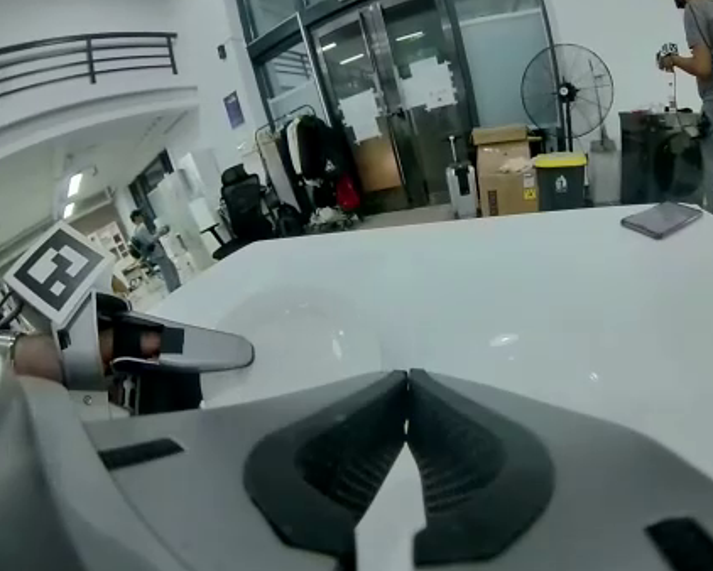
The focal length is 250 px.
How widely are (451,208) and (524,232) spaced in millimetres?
2482

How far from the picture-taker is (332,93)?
2.58m

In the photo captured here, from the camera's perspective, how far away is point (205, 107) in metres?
3.05

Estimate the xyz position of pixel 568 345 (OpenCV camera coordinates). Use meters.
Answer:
(0.178, 0.059, 0.173)

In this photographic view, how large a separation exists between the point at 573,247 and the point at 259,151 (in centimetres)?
360.8

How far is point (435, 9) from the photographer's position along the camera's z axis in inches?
61.99

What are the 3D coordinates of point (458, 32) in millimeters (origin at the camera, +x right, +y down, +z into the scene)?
(877, -2449, 1620)

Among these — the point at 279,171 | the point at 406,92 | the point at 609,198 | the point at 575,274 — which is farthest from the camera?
the point at 279,171

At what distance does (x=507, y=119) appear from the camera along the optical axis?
6.398ft

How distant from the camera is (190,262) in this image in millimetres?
4552

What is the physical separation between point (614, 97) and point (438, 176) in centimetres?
198.7

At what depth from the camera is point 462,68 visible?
1819 mm

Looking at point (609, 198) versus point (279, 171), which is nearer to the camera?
point (609, 198)

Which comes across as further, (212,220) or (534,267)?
(212,220)

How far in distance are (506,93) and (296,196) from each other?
2979 mm

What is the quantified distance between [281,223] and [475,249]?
2916 mm

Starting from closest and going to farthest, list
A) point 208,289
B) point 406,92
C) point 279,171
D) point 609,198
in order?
point 208,289 < point 609,198 < point 406,92 < point 279,171

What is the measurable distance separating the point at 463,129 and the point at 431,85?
1.928ft

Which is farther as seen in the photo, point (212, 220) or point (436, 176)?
point (212, 220)

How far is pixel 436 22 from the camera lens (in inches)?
65.24

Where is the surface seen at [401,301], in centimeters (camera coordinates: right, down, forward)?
(5.5, 2.1, 31.8)

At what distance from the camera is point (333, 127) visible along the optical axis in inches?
108.61

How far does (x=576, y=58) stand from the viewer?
3.616 ft
